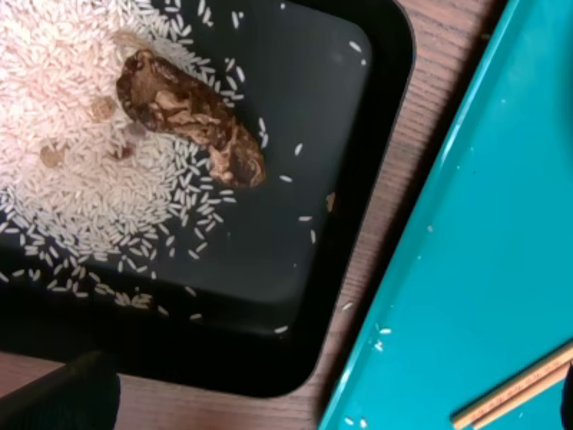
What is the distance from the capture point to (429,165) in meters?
0.228

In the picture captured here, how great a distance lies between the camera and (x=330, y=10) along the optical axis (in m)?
0.203

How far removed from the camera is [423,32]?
20.9 centimetres

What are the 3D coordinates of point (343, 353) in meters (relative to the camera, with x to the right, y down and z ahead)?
(0.033, 0.078, 0.261)

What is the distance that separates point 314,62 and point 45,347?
18.3cm

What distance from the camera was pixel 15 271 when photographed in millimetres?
246

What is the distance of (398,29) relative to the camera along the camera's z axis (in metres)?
0.179

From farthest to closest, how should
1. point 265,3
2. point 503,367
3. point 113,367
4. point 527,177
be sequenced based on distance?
1. point 503,367
2. point 527,177
3. point 265,3
4. point 113,367

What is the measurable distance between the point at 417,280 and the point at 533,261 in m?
0.065

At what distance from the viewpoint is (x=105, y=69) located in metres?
0.211

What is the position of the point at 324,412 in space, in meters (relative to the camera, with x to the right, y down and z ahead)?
(0.022, 0.108, 0.255)

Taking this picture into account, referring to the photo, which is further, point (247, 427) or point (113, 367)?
point (247, 427)

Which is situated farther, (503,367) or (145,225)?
(503,367)

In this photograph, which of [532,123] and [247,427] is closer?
[532,123]

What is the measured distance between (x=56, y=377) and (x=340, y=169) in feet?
0.539

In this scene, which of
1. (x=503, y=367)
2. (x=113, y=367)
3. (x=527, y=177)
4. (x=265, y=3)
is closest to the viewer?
(x=113, y=367)

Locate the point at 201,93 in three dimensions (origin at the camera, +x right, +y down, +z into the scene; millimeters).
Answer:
(-35, -51, 199)

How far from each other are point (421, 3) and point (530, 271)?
151mm

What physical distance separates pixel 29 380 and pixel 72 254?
0.080m

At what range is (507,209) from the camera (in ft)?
0.757

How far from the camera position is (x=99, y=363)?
0.094 metres

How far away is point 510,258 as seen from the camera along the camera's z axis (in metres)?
0.239

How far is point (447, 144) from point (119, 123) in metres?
0.148
